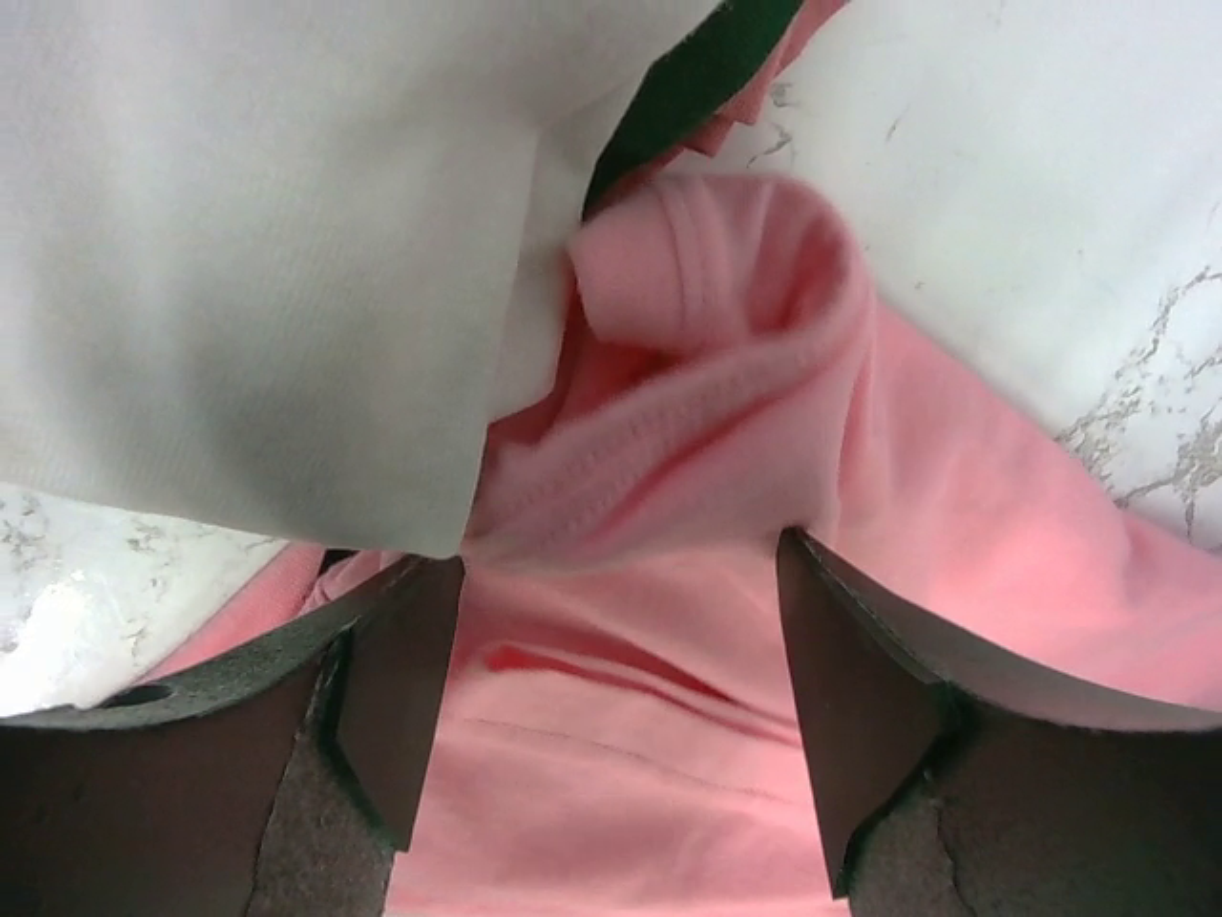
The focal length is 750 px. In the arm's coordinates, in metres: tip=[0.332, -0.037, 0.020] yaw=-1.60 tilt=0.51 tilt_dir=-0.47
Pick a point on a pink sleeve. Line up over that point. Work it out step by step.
Pink sleeve: at (739, 400)
Where the gripper would land: (613, 555)
Offset right in the picture ≈ 0.019 m
Offset up in the picture ≈ 0.037 m
Picture right, in the arm's axes = (cos(yaw), sin(yaw)) = (cos(-1.60), sin(-1.60)) = (-0.029, -1.000)
Picture up, in the arm's axes = (-sin(yaw), cos(yaw)) = (1.000, -0.029)
Move = offset right × picture right + offset up × picture up = 0.019 × (-0.029, -1.000) + 0.037 × (1.000, -0.029) = (0.036, -0.020) m
New position = tip + move = (0.332, -0.037) + (0.036, -0.020) = (0.368, -0.057) m
Length of the move = √(0.036² + (-0.020)²) = 0.041 m
Lined up already (within 0.02 m)? 0.041 ≥ 0.02, so no
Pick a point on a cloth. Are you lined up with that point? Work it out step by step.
Cloth: at (270, 333)
Where the gripper would land: (613, 555)
Offset right in the picture ≈ -0.046 m
Offset up in the picture ≈ 0.059 m
Picture right, in the arm's axes = (cos(yaw), sin(yaw)) = (cos(-1.60), sin(-1.60)) = (-0.029, -1.000)
Picture up, in the arm's axes = (-sin(yaw), cos(yaw)) = (1.000, -0.029)
Move = offset right × picture right + offset up × picture up = -0.046 × (-0.029, -1.000) + 0.059 × (1.000, -0.029) = (0.060, 0.044) m
New position = tip + move = (0.332, -0.037) + (0.060, 0.044) = (0.392, 0.007) m
Length of the move = √(0.060² + 0.044²) = 0.074 m
Lined up (within 0.02 m)? 0.074 ≥ 0.02, so no
